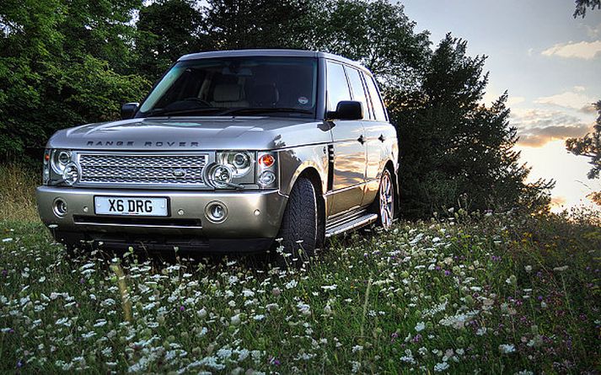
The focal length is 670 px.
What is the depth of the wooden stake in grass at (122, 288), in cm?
412.1
